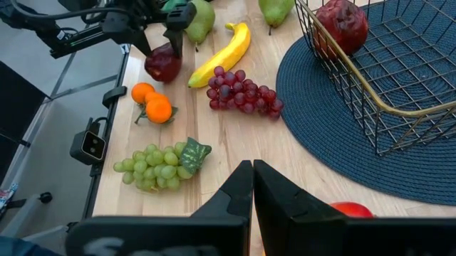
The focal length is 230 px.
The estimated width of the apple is 6.7 cm.
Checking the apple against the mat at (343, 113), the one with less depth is the mat.
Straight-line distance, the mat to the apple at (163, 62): 33.6 cm.
